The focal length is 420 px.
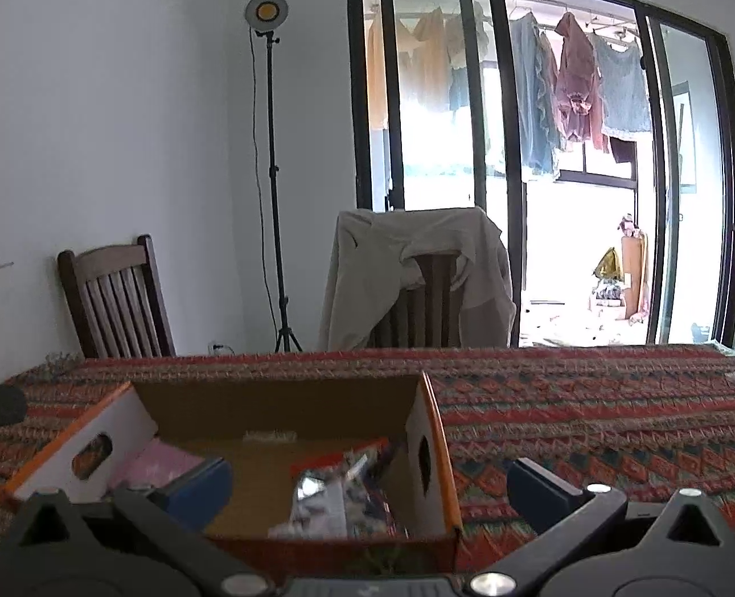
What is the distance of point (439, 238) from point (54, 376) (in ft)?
3.237

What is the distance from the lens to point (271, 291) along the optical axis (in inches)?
74.92

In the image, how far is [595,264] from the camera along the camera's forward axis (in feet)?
11.226

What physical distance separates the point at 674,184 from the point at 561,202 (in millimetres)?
1473

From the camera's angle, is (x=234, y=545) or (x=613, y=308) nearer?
(x=234, y=545)

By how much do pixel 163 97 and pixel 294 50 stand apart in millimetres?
773

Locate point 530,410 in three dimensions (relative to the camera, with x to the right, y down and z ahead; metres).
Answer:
(0.189, 0.125, 0.449)

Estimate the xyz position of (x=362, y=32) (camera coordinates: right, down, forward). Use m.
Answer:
(-0.028, -1.329, 1.794)

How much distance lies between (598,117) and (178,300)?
2873 mm

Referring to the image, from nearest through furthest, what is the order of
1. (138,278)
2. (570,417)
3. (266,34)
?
(570,417)
(138,278)
(266,34)

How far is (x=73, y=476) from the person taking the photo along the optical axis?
0.911 ft

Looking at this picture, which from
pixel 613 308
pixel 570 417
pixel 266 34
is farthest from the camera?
pixel 613 308

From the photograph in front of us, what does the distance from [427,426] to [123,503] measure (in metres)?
0.279

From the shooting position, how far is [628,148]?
2990 millimetres

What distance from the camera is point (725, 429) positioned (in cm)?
34.7

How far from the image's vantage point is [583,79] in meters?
2.204

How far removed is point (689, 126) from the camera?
192.2cm

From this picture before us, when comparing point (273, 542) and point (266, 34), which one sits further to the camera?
point (266, 34)

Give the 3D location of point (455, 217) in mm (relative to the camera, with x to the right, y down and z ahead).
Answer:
(241, -228, 1145)

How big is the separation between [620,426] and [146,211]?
1.327m

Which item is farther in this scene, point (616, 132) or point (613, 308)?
point (613, 308)

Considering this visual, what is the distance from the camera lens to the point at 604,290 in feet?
11.176

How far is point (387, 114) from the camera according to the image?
1.882 metres
